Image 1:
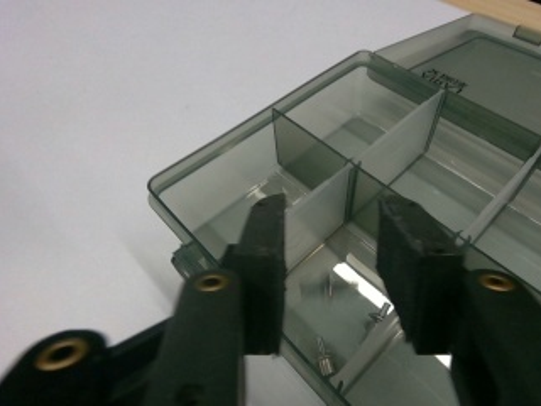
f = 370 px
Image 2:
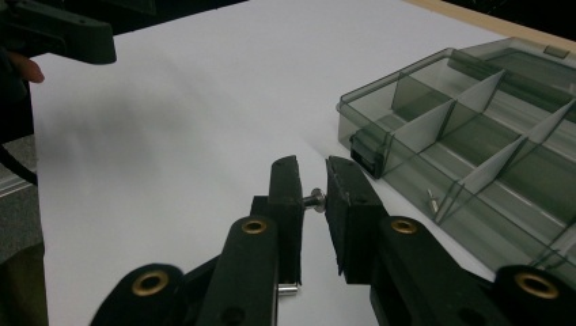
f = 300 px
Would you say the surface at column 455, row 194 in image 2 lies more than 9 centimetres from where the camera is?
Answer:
yep
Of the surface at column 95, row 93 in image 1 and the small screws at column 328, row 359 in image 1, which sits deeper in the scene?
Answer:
the surface at column 95, row 93 in image 1
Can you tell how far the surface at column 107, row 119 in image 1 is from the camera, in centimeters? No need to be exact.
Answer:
23 centimetres
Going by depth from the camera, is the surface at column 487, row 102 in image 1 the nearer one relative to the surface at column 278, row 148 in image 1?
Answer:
nope
